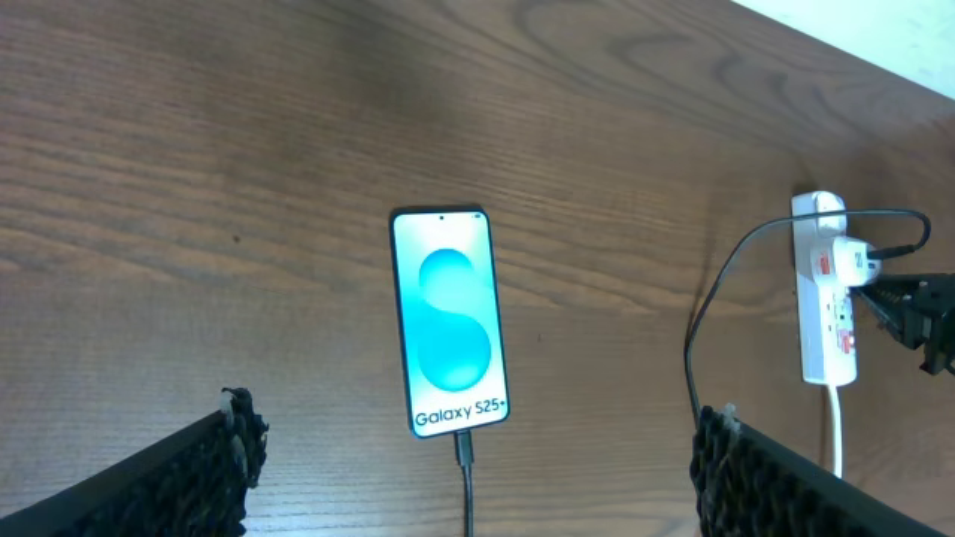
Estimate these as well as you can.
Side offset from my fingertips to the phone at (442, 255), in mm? left: 28 mm
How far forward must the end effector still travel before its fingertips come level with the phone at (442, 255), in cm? roughly 24.5 cm
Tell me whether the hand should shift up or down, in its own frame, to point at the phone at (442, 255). down
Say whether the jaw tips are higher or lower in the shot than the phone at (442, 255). lower
